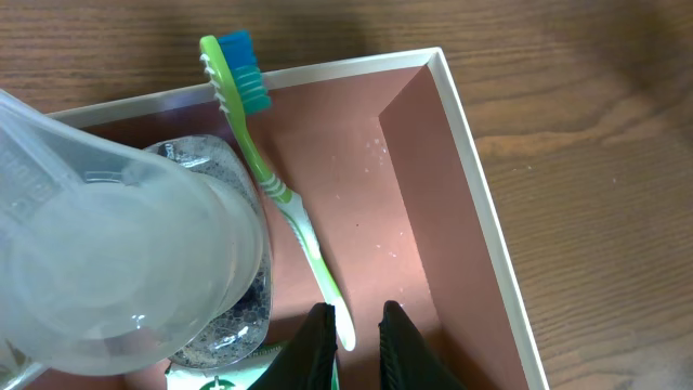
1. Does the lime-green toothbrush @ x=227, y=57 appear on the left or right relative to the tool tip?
To line up with the lime-green toothbrush @ x=227, y=57, the gripper must shift left.
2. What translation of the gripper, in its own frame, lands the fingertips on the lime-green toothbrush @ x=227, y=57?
Using the gripper's own axes, the move from the fingertips to the lime-green toothbrush @ x=227, y=57 is 4.6cm left, 6.1cm up and 7.2cm forward.
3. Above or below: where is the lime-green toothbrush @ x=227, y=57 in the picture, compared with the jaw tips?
In the picture, the lime-green toothbrush @ x=227, y=57 is above the jaw tips.
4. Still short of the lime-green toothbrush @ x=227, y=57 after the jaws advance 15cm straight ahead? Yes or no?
no
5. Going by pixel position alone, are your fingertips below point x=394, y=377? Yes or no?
No.
